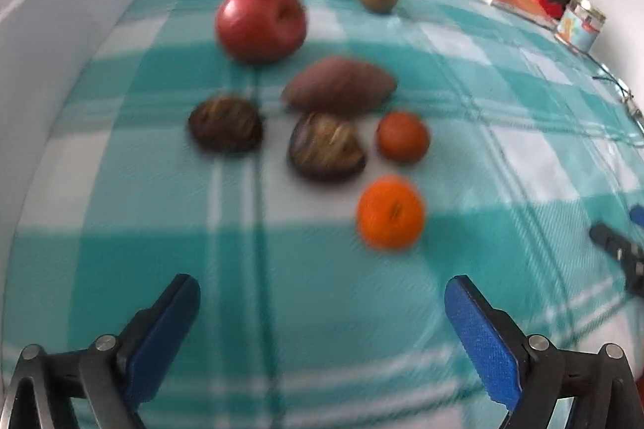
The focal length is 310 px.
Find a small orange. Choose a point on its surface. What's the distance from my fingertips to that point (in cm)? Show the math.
Where the fingertips would meet: at (321, 271), depth: about 13.1 cm
Small orange: at (390, 213), depth: about 13.2 cm
Ahead = object depth - fingertip depth = 13.2 - 13.1 = 0.1 cm
Right of the fingertips: about 3.0 cm
Down from the fingertips: about -2.5 cm
Straight-line distance = sqrt(ahead^2 + right^2 + down^2) = sqrt(0.1^2 + 3.0^2 + (-2.5)^2) = 3.9 cm
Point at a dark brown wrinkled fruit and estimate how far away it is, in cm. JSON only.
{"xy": [227, 123], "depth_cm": 15.5}
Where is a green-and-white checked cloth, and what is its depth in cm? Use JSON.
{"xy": [321, 381], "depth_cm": 10.8}
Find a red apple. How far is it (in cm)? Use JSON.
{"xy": [260, 20], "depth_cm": 17.9}
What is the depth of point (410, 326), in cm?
12.5
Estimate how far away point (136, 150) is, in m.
0.160
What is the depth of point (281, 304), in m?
0.125
